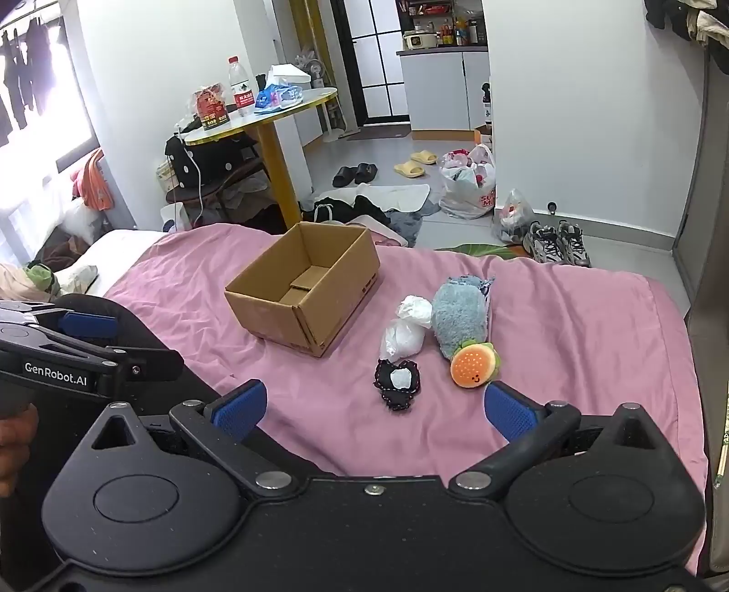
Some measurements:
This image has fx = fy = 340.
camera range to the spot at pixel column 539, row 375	0.384 m
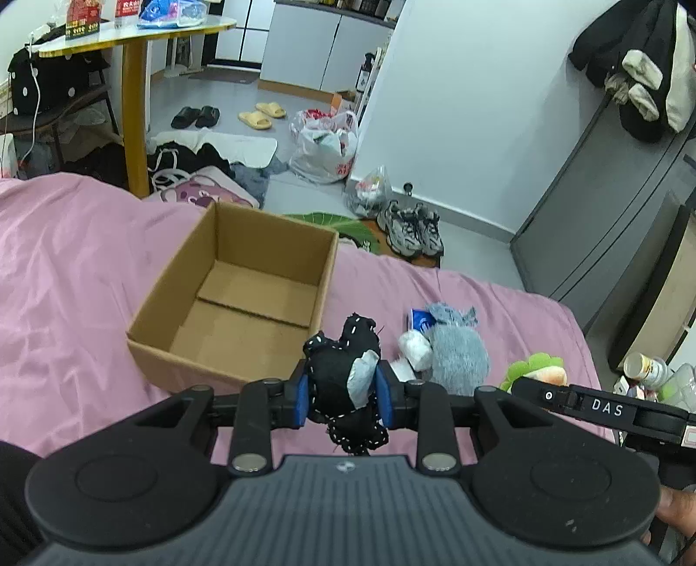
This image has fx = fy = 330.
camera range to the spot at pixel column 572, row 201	1.132 m
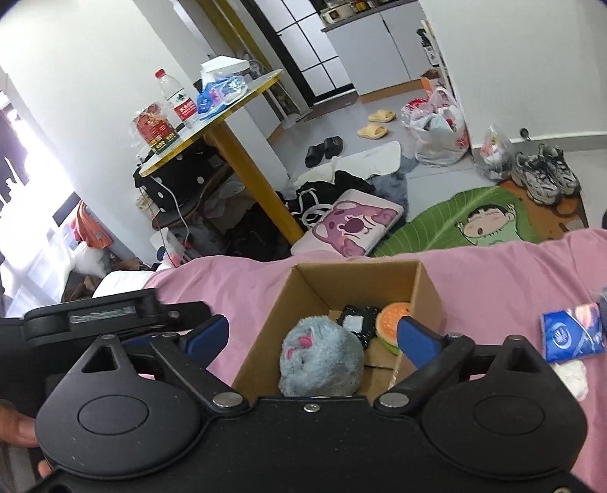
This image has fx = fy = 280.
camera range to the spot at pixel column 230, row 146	0.879 m
